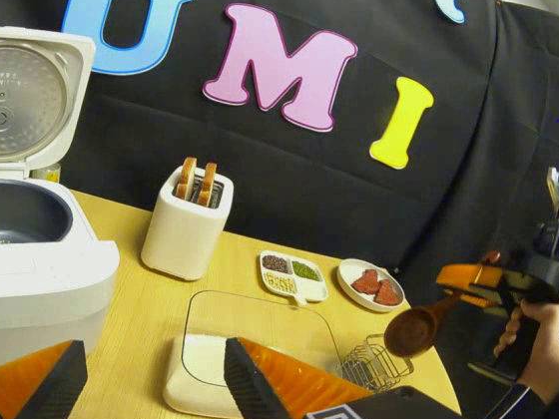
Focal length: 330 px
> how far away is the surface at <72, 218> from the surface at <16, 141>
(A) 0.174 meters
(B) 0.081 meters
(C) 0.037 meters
A
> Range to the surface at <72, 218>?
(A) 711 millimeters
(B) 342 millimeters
B
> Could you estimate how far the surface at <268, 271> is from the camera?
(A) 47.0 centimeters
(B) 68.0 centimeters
B
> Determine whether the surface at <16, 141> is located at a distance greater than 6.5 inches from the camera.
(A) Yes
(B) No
A
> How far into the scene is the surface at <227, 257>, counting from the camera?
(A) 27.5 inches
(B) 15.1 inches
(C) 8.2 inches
A
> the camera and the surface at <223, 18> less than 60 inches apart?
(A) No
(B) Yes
B
